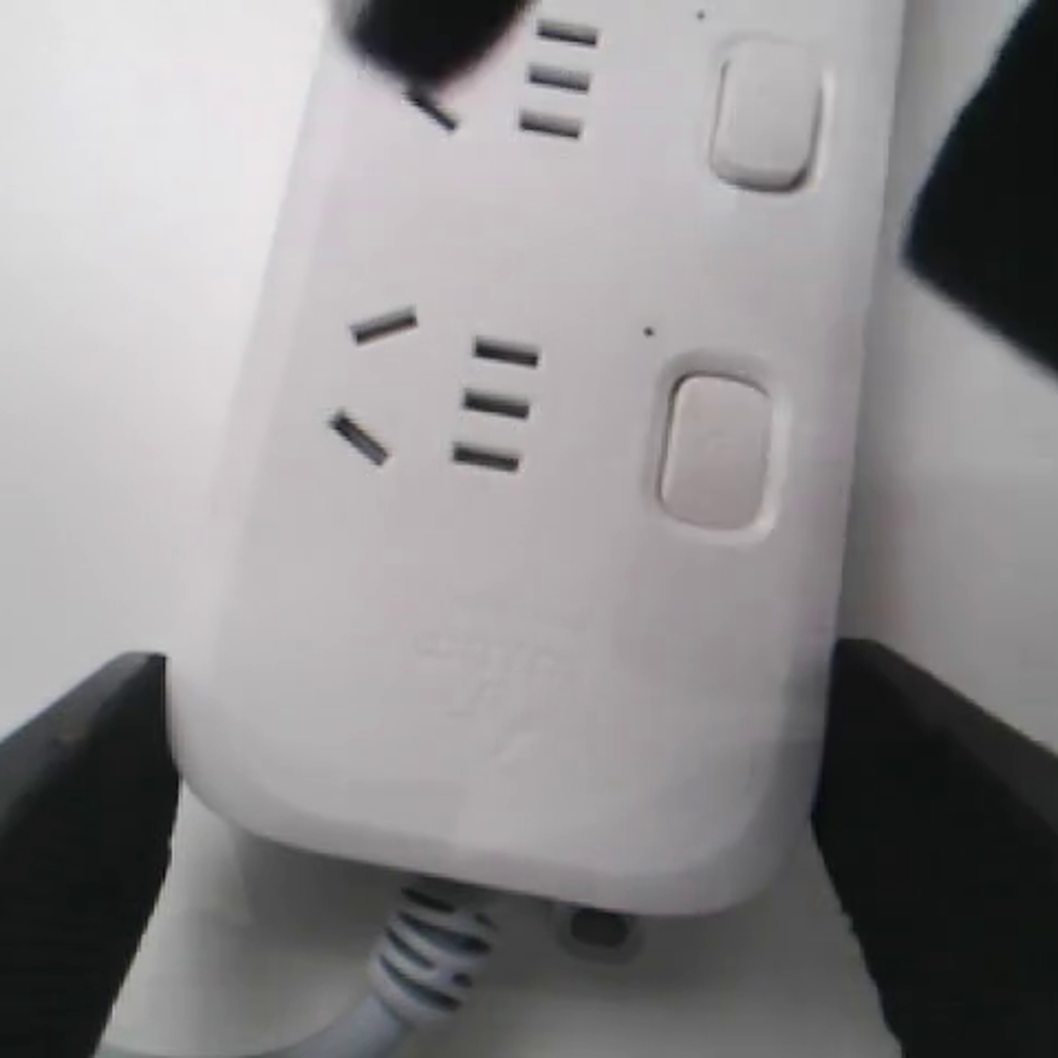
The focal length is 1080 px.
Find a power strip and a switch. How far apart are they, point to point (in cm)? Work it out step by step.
Power strip: pixel (512, 629), depth ≈ 10.6 cm
Switch: pixel (770, 89), depth ≈ 12.4 cm
Gap in the image plane ≈ 6.6 cm
Depth gap = 12.4 - 10.6 = 1.8 cm
Straight-line distance = √(gap in the image plane² + depth gap²) = √(6.6² + 1.8²) = 6.8 cm
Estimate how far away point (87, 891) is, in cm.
8.4
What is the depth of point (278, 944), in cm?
13.7
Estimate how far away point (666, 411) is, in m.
0.113
